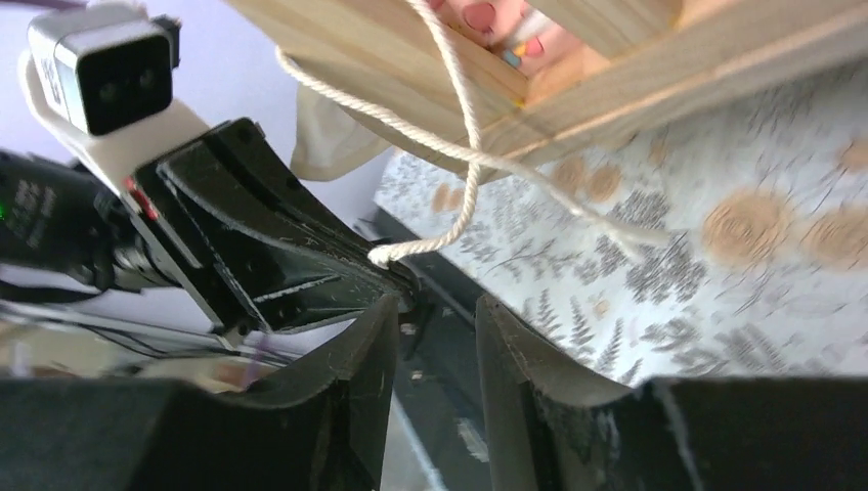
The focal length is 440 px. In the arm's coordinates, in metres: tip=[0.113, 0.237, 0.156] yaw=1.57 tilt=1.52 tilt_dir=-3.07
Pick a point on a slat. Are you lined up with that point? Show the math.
Slat: pixel (616, 25)
Going straight down, the gripper lands at: (694, 382)
Gap right in the image ≈ 0.082 m (measured in the arm's xy plane; from this camera angle, the point appears left of the landing spot)
Gap up in the image ≈ 0.064 m
Image right, in the arm's axes = (cos(yaw), sin(yaw)) = (cos(1.57), sin(1.57)) = (0.001, 1.000)
Image up, in the arm's axes = (-sin(yaw), cos(yaw)) = (-1.000, 0.001)
Move = gap right × image right + gap up × image up = 0.082 × (0.001, 1.000) + 0.064 × (-1.000, 0.001) = (-0.064, 0.082) m
New position = tip + move = (0.113, 0.237) + (-0.064, 0.082) = (0.049, 0.319) m
Length of the move = √((-0.064)² + 0.082²) = 0.104 m
Lined up (within 0.02 m)? 0.104 ≥ 0.02, so no
